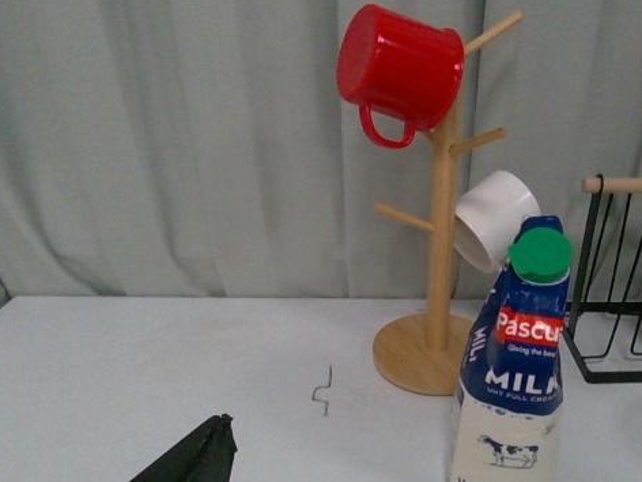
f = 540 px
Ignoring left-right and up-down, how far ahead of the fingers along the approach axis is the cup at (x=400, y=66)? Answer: 31.4 cm
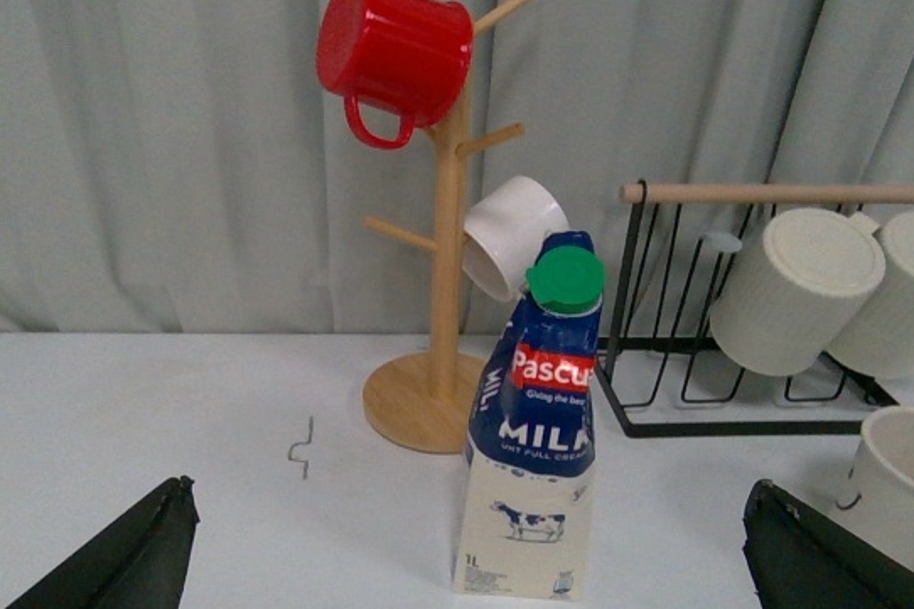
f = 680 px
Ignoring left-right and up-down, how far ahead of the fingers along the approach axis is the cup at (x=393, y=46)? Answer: 31.7 cm
